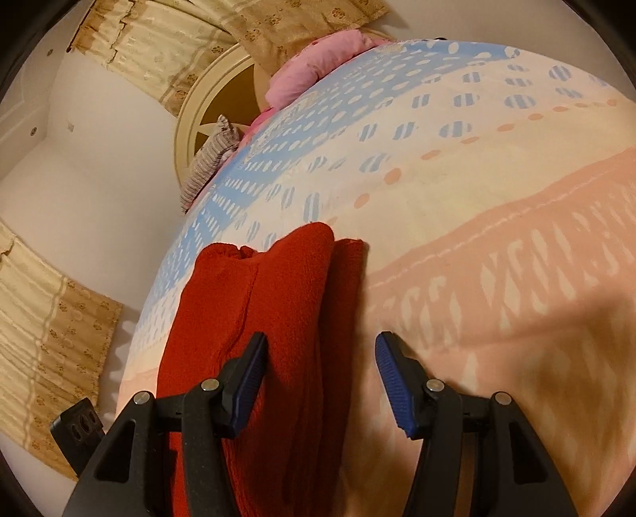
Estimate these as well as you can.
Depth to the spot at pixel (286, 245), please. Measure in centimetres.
About 15.6 centimetres.
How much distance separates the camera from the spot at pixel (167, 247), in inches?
Its depth is about 80.2 inches.
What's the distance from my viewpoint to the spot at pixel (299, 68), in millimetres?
Close to 753 millimetres.
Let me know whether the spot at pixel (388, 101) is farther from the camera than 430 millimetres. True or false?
False
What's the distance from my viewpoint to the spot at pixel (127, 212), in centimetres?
That's 175.7 centimetres.
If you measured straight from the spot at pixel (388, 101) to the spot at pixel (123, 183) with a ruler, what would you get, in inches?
Approximately 97.4 inches.
